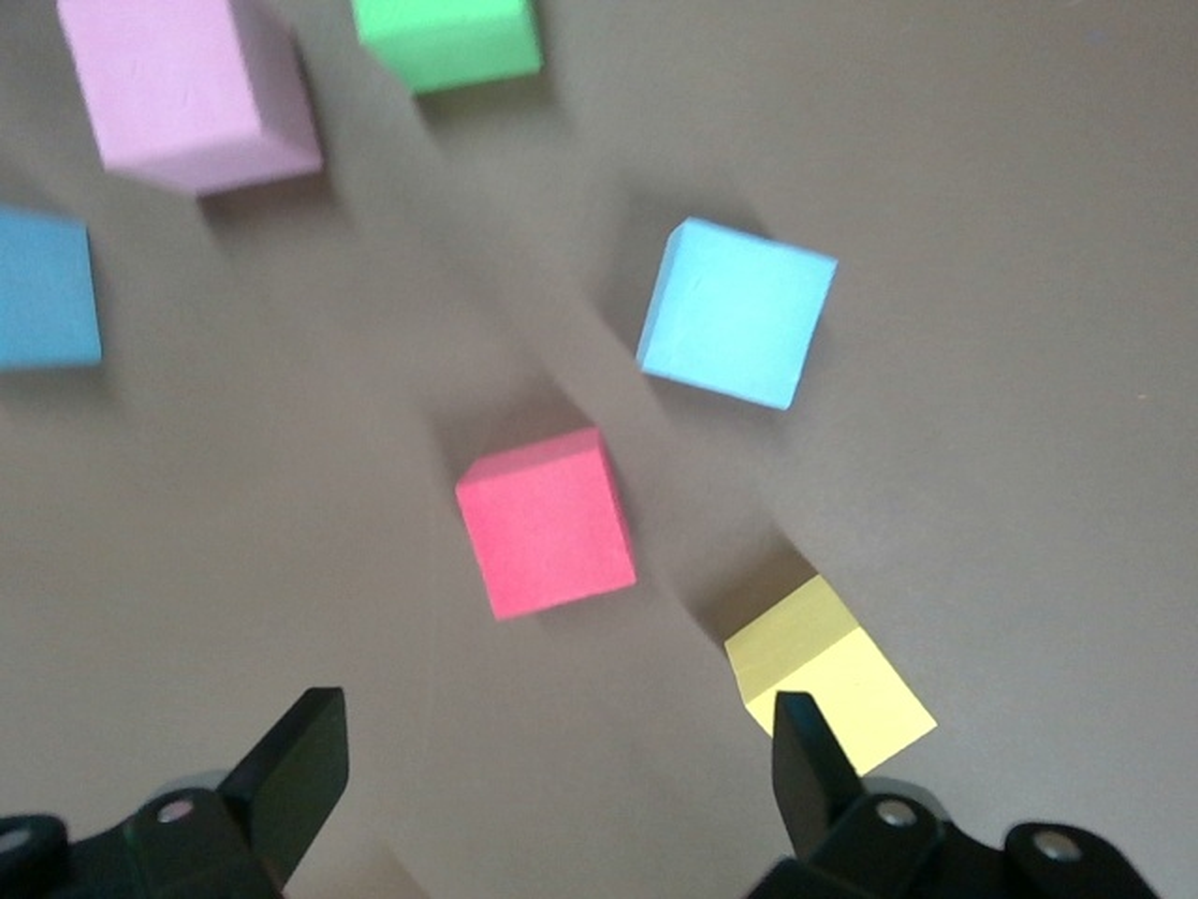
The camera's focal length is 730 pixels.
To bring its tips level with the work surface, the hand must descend 19.7 centimeters.
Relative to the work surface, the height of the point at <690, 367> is 6.0 centimeters.
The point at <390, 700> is 0.0 centimeters above the work surface.
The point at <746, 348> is 6.0 centimeters above the work surface.
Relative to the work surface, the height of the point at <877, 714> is 6.4 centimeters.
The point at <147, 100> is 5.9 centimeters above the work surface.
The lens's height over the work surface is 34.5 centimeters.
